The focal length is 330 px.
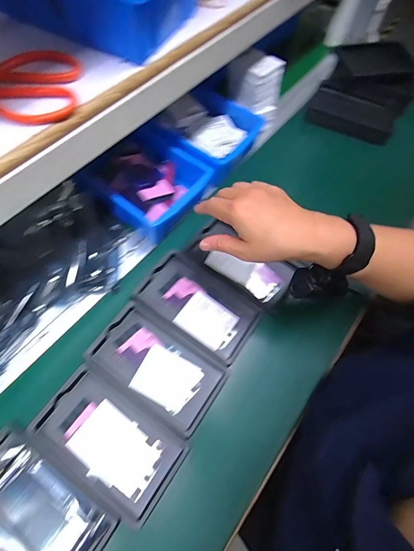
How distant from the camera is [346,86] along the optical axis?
24.72 inches

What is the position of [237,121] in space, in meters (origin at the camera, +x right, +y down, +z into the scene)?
(0.053, -0.270, 0.567)

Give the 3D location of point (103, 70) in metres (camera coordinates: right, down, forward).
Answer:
(-0.106, -0.210, 0.331)

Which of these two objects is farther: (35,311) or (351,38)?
(351,38)

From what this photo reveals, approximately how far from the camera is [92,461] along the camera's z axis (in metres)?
0.365

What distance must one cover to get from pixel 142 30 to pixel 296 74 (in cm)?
53.7

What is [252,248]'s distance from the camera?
34.8 centimetres

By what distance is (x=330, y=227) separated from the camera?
337mm

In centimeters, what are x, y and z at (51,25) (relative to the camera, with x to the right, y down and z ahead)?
(-15.1, -24.2, 31.1)

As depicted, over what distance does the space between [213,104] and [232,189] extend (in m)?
0.277

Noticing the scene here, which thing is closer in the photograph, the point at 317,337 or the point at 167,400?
the point at 167,400

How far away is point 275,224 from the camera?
332mm

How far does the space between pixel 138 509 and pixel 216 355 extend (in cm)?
17.8

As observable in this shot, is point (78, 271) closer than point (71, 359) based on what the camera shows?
Yes

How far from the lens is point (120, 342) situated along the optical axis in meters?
0.422

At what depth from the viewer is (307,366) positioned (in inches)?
18.06

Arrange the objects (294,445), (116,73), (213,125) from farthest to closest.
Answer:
(213,125) > (294,445) > (116,73)

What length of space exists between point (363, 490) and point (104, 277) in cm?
36.0

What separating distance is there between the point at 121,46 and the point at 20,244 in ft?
0.918

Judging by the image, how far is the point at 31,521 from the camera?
0.334m

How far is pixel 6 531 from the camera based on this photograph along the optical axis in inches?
12.85

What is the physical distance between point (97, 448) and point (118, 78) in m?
0.399

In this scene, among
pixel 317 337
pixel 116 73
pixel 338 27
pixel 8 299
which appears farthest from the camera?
pixel 338 27
